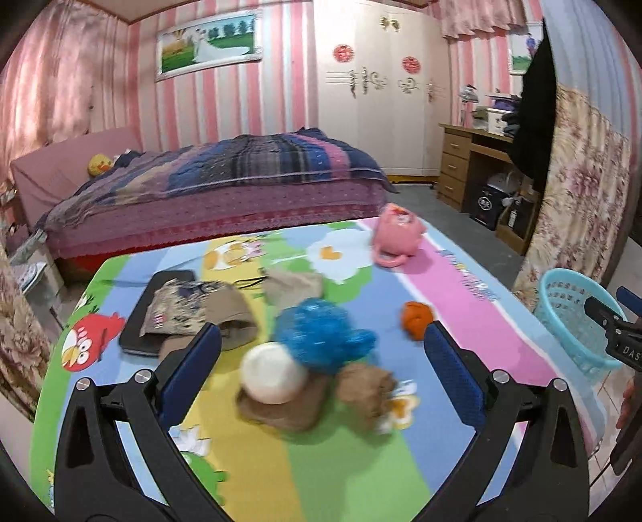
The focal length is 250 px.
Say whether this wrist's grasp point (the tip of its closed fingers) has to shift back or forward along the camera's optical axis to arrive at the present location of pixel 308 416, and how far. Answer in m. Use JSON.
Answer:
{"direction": "forward", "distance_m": 0.044}

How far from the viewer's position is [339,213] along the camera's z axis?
1.12 m

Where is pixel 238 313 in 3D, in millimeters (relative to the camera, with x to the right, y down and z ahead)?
(-84, 59, 237)

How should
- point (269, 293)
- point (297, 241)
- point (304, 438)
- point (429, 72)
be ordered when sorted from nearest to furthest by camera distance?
1. point (304, 438)
2. point (269, 293)
3. point (297, 241)
4. point (429, 72)

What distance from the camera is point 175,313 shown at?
24.4 cm

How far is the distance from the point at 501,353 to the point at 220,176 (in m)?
1.10

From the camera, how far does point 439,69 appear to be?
1.96 meters

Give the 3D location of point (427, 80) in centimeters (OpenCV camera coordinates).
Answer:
(116.2, -190.8, 201.9)

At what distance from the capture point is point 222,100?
2282mm

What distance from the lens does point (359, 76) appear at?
1.94 metres

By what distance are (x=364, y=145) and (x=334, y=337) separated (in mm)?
2476

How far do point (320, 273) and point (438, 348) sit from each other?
24.4 cm

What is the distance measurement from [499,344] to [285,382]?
0.24 meters

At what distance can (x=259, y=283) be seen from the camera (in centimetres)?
33.5

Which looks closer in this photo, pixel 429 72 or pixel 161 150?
pixel 429 72

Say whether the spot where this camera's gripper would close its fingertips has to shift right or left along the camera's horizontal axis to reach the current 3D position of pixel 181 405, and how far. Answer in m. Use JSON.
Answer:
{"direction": "left", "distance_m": 0.048}

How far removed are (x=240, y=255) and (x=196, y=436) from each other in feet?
0.92

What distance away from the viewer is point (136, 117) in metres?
2.05

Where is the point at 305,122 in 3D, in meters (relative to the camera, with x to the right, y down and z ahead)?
(-0.176, -1.572, 2.636)

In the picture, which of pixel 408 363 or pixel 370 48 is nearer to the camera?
pixel 408 363

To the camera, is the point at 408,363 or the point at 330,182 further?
the point at 330,182

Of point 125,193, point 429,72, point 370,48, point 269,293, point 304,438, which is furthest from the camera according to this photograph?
point 429,72

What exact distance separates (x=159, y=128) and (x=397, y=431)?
3.35 m

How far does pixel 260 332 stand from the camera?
10.41 inches

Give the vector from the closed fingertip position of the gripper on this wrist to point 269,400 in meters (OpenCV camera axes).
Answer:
(-0.043, 0.087, 0.051)

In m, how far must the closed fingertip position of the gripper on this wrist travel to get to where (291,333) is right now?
0.06

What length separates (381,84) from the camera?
6.594ft
